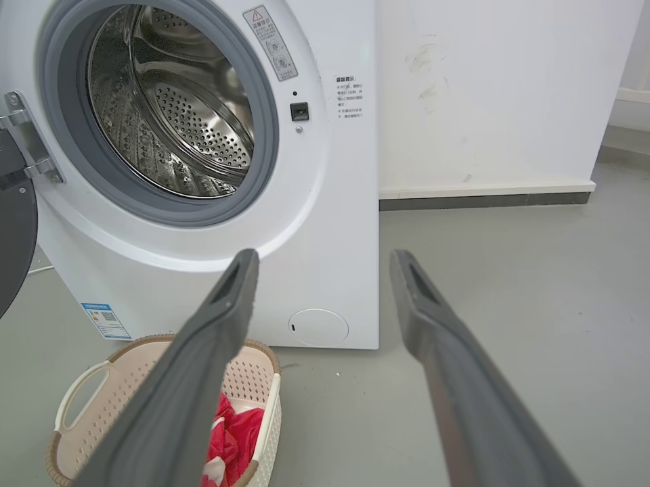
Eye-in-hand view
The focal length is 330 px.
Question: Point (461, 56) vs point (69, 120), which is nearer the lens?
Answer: point (69, 120)

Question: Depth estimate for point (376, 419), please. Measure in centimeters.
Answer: 58.3 centimeters

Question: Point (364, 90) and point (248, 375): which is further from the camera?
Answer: point (248, 375)

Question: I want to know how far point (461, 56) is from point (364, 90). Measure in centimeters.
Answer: 64.8 centimeters

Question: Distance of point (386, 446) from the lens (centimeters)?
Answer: 54.5 centimeters

